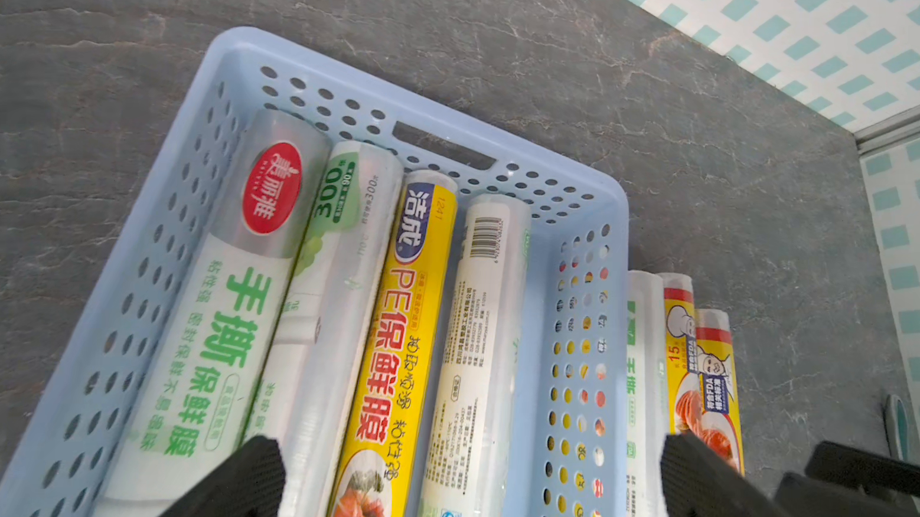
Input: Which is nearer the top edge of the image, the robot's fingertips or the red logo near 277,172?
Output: The red logo near 277,172.
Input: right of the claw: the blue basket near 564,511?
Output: Yes.
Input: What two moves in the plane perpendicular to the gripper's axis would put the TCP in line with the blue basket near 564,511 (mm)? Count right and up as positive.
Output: (60, -156)
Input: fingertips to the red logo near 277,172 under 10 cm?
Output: No.
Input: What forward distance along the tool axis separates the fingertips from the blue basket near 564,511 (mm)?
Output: 80
